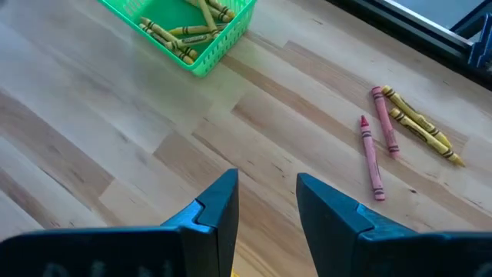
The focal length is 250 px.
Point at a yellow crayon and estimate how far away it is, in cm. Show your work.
Position in the image: (417, 118)
Edges: (384, 88), (450, 147)
Size in pixels = sqrt((450 - 384)**2 + (147 - 88)**2) = 89 px
True size ~ 9.2 cm
Depth = focal length * true size / size in pixels = 250 * 9.2 / 89 = 25.8 cm
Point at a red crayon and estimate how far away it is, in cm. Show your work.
Position in the image: (366, 135)
Edges: (362, 115), (380, 200)
Size in pixels = sqrt((380 - 362)**2 + (200 - 115)**2) = 87 px
True size ~ 9.1 cm
Depth = focal length * true size / size in pixels = 250 * 9.1 / 87 = 26.1 cm
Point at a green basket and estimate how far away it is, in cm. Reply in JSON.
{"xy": [173, 14], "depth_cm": 31.2}
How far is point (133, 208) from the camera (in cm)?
27.1
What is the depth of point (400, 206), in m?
0.26
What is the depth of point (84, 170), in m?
0.28
